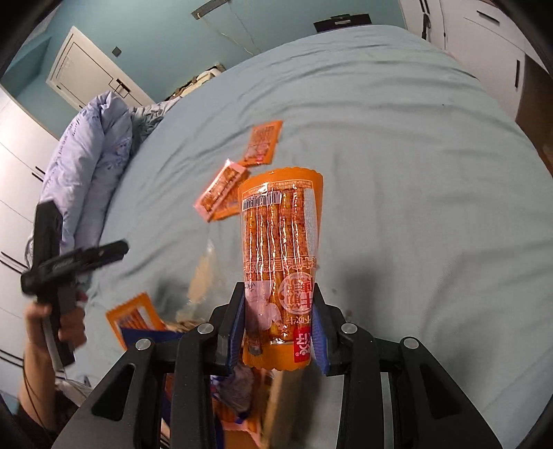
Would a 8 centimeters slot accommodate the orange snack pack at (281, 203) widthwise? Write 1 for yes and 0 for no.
1
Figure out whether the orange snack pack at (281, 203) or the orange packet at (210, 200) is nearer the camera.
The orange snack pack.
